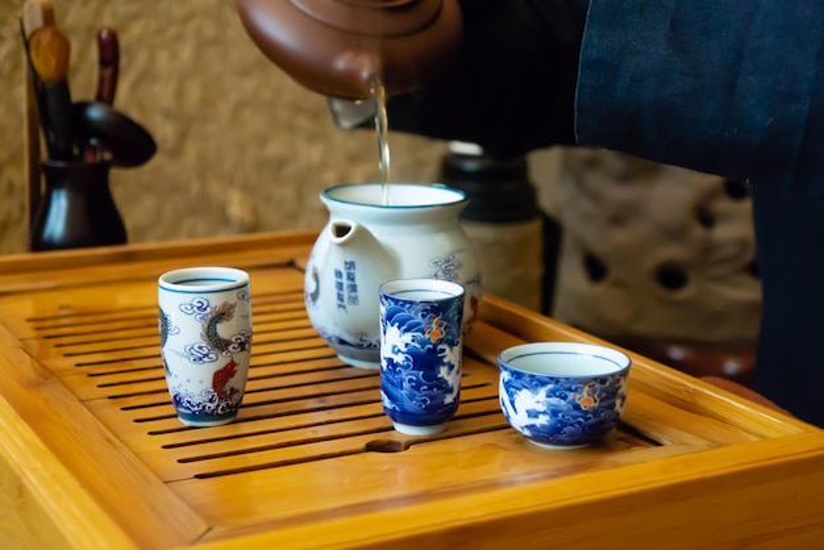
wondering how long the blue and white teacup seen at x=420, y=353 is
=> I'd put the blue and white teacup seen at x=420, y=353 at 2.4 in.
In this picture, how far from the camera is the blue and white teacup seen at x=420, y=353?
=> Roughly 26.4 in from the viewpoint.
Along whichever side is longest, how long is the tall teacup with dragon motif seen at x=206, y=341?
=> 2.5 in, roughly.
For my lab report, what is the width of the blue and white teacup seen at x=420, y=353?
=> 1.3 in wide.
